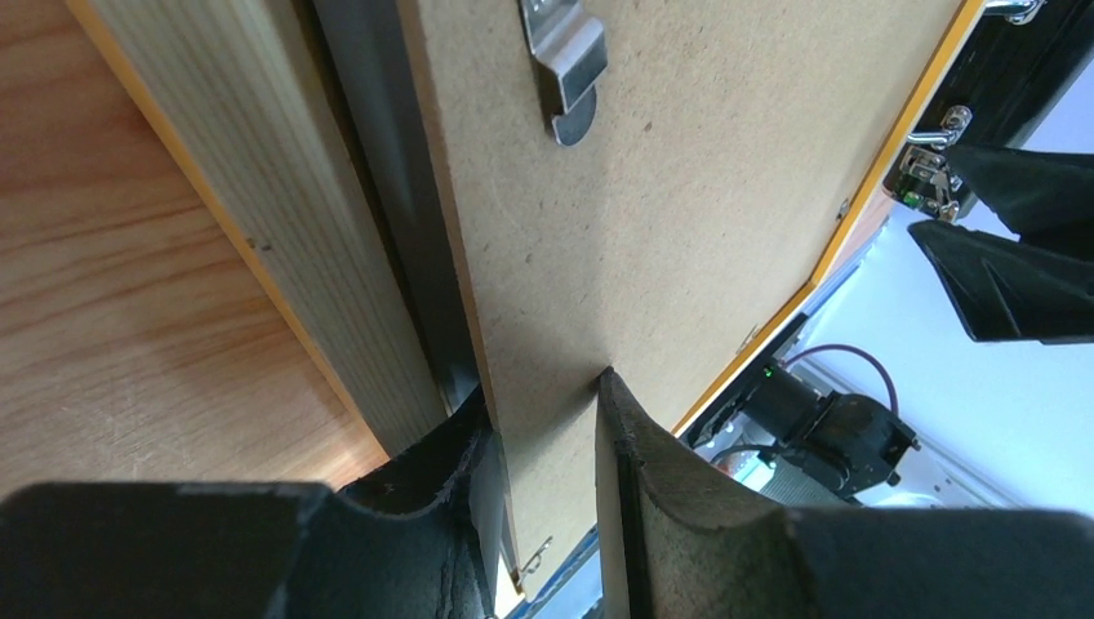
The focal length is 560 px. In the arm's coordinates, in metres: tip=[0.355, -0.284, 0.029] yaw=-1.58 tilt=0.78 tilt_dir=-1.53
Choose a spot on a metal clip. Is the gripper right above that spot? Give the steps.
Metal clip: at (564, 31)
Where the gripper would land: (552, 380)
Error right in the image: about -0.007 m (measured in the arm's xy plane; from this camera angle, the point appears right of the landing spot)
Error up in the image: about 0.095 m
Image right, in the arm's axes = (cos(yaw), sin(yaw)) = (cos(-1.58), sin(-1.58)) = (-0.009, -1.000)
Image up, in the arm's axes = (-sin(yaw), cos(yaw)) = (1.000, -0.009)
Move = error right * image right + error up * image up = -0.007 * (-0.009, -1.000) + 0.095 * (1.000, -0.009) = (0.095, 0.006) m
Target = tip + move = (0.355, -0.284) + (0.095, 0.006) = (0.450, -0.278) m
Distance to move = sqrt(0.095^2 + 0.006^2) = 0.095 m
Lined up (within 0.02 m)? 0.095 >= 0.02, so no
